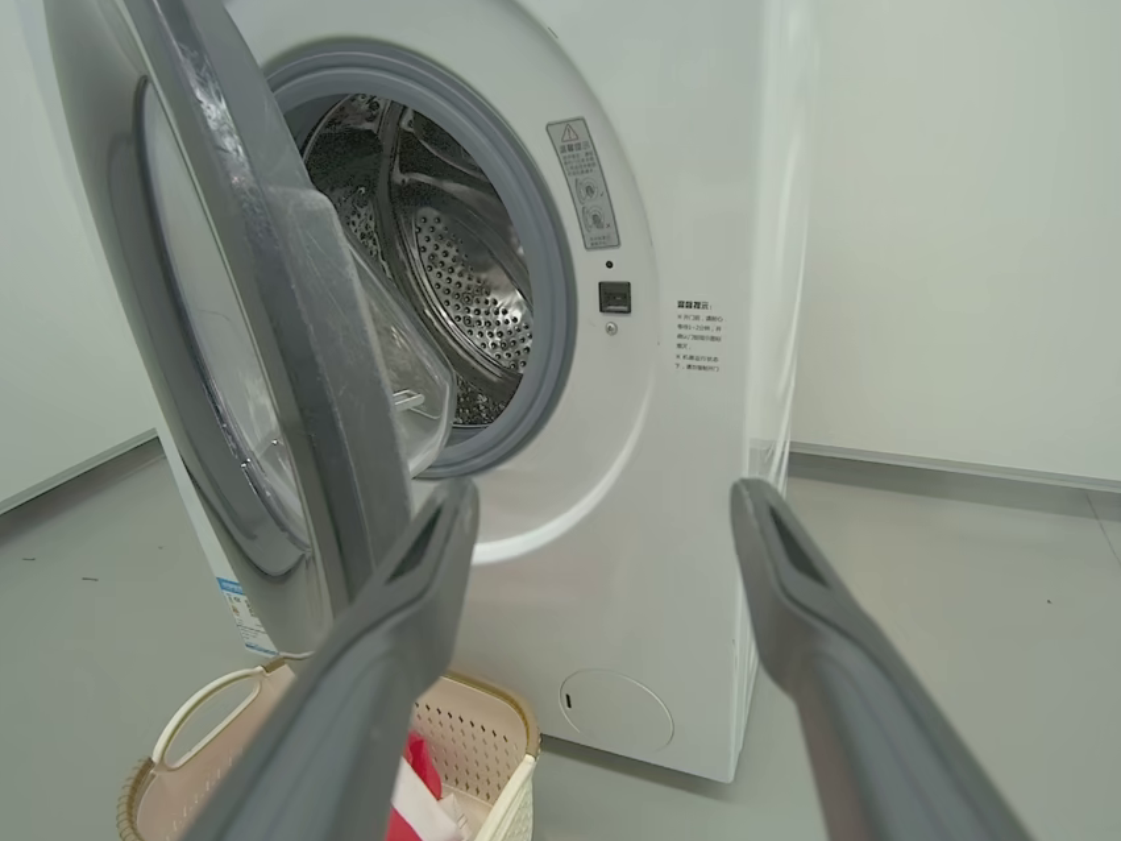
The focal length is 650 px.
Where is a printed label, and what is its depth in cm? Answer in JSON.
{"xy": [571, 137], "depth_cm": 38.3}
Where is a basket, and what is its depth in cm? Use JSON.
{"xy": [477, 726], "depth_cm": 56.6}
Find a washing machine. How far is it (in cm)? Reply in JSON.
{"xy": [494, 285], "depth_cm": 79.8}
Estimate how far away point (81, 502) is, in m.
1.236
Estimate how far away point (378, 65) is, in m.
0.401
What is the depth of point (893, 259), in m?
0.907
